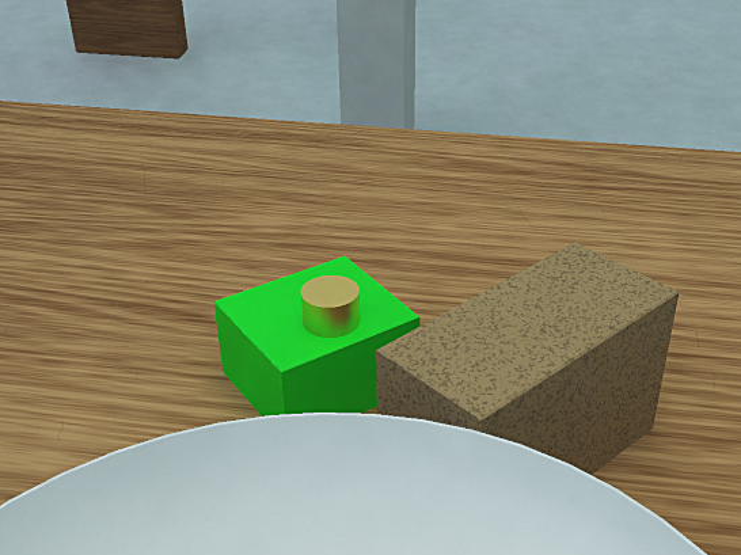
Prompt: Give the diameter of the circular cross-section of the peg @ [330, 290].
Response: 2.5 cm

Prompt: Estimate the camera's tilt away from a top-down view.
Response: 57°

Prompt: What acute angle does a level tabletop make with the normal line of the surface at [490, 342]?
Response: 90°

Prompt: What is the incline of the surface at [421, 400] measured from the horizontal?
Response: 90°

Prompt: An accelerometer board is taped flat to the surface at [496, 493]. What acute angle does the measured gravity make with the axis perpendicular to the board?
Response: 66°

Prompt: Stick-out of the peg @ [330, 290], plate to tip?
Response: 1.6 cm

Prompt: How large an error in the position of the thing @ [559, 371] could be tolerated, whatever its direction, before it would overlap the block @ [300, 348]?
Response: 3.7 cm

